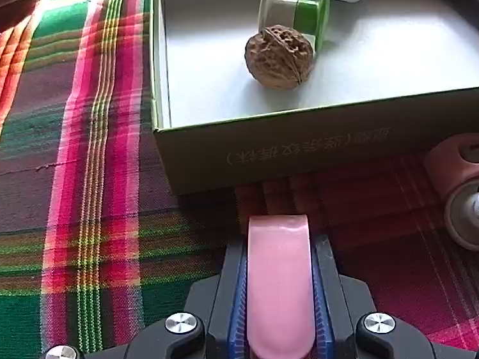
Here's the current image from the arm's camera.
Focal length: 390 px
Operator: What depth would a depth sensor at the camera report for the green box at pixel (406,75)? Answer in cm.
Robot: 18.8 centimeters
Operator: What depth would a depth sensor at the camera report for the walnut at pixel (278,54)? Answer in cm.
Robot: 16.0 centimeters
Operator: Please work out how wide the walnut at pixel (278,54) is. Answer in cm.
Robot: 2.8 centimeters
